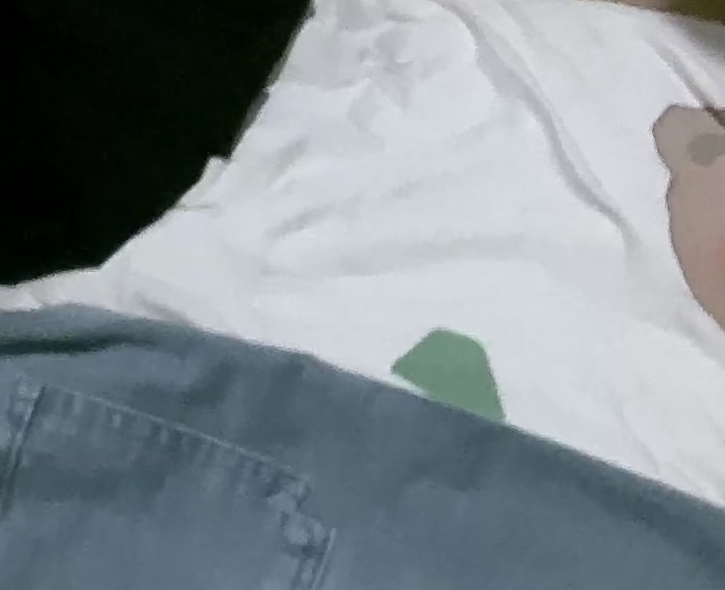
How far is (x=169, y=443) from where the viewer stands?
295mm

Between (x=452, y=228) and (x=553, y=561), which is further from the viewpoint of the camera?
(x=452, y=228)

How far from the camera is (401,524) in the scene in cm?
29.0

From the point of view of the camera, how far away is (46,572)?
277 mm

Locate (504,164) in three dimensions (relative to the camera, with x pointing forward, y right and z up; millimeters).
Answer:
(395, 77, 73)

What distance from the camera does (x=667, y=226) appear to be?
366 millimetres

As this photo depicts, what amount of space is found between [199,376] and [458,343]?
12.0 cm

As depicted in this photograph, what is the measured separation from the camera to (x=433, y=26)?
18.16 inches

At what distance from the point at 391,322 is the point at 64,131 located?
0.206 metres

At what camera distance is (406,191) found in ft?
1.275

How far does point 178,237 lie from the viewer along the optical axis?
1.249 ft

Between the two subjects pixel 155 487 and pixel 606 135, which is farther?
pixel 606 135

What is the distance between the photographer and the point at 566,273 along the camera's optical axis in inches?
14.01

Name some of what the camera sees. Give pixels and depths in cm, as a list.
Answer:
- dark clothes (78, 91): 37.5 cm
- bear-print sheet (483, 180): 39.0 cm
- back pocket (147, 526): 28.9 cm
- jeans (434, 536): 28.7 cm

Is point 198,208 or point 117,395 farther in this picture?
point 198,208

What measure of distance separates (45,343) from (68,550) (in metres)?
0.092

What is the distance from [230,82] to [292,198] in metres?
0.076

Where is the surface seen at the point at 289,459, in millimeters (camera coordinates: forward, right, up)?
(300, -30, -68)
